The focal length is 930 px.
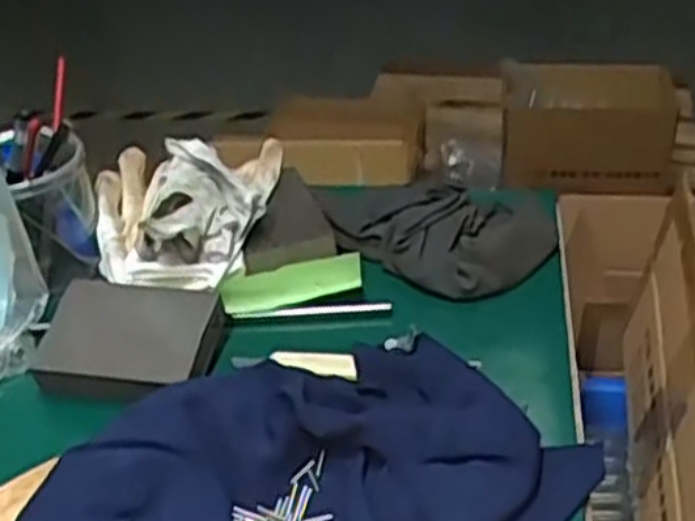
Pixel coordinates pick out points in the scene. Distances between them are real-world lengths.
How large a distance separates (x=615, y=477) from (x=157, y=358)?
44.9 centimetres

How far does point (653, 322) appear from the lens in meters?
0.729

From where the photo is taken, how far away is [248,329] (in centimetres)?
60.5

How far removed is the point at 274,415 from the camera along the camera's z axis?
1.587 feet

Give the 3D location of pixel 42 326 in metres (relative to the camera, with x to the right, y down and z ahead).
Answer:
(-0.193, 0.042, 0.593)

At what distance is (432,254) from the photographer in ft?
2.005

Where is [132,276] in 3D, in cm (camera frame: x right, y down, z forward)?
(-14.1, 1.1, 61.3)

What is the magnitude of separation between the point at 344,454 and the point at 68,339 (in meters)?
0.183

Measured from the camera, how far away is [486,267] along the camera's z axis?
24.38 inches

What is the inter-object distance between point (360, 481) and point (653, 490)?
334 mm

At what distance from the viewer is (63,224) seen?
642 mm

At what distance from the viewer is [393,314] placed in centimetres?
60.9

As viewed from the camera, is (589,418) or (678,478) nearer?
(678,478)

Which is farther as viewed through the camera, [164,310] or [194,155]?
[194,155]

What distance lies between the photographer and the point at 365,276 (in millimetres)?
650

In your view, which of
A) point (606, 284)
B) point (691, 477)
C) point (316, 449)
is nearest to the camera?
point (316, 449)

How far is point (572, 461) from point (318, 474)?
131mm

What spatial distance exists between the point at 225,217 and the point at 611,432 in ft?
1.369

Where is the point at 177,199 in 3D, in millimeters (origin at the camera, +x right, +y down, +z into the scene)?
(-115, -41, 628)

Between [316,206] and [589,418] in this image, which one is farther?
[589,418]

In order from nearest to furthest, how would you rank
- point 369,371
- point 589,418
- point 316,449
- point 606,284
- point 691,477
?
point 316,449
point 369,371
point 691,477
point 589,418
point 606,284

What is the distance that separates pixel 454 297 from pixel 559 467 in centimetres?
15.7

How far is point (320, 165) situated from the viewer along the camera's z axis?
3.823ft
